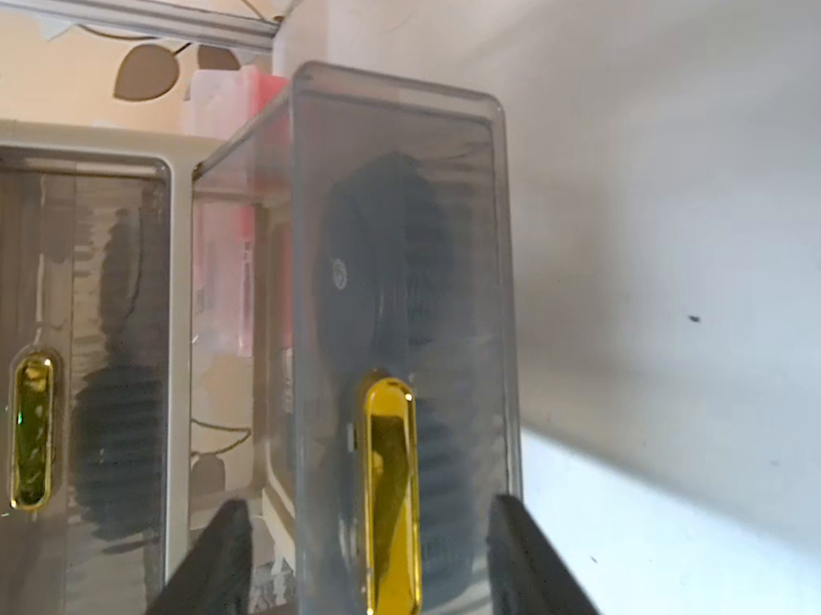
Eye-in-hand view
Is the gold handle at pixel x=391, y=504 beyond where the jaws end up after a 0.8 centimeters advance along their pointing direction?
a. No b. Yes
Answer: b
